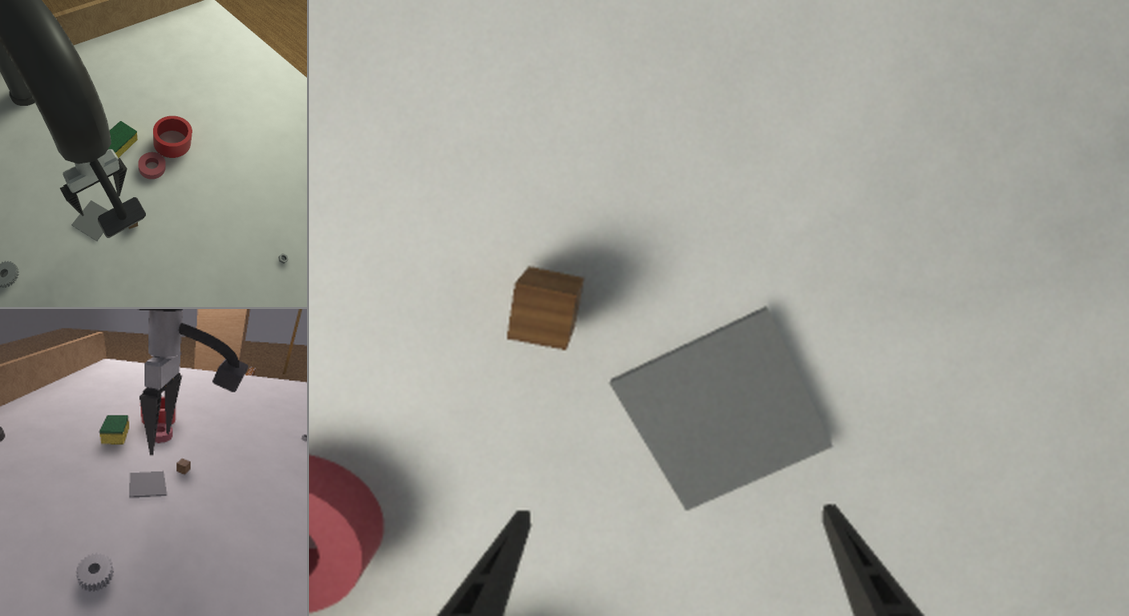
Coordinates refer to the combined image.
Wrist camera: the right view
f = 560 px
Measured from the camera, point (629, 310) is 21.8 centimetres away.
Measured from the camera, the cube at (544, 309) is 19.2 centimetres away.
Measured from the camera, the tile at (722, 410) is 23.3 centimetres away.
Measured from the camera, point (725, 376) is 22.7 centimetres away.
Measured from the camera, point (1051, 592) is 29.0 centimetres away.
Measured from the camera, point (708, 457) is 24.0 centimetres away.
